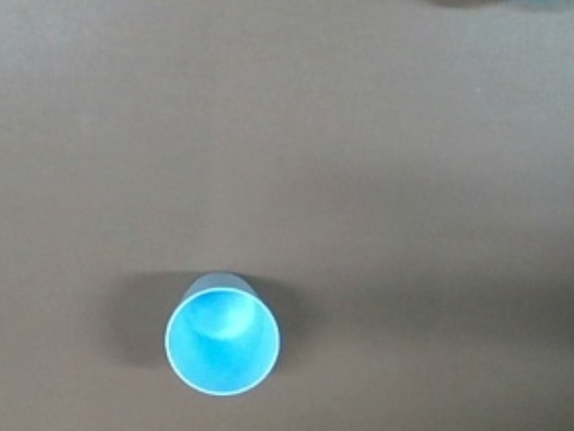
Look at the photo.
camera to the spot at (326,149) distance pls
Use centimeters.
59.4 cm
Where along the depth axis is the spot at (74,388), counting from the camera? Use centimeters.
60.3 cm
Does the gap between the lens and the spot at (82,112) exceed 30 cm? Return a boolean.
true
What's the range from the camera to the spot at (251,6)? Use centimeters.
56.8 cm
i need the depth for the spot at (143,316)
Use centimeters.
60.0 cm
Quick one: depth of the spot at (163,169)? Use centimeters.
58.1 cm
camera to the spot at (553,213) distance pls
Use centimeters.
62.4 cm
